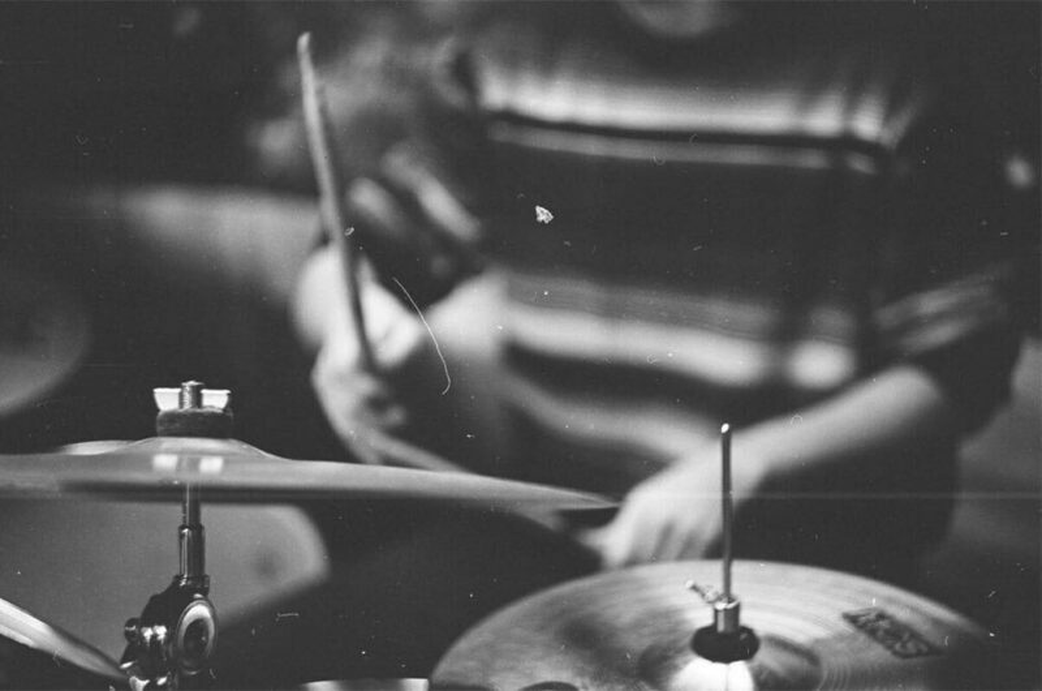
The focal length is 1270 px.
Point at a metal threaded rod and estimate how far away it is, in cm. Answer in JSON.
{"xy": [727, 507], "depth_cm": 83.9}
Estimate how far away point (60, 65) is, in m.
0.833
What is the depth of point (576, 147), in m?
0.833
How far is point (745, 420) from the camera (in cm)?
84.1
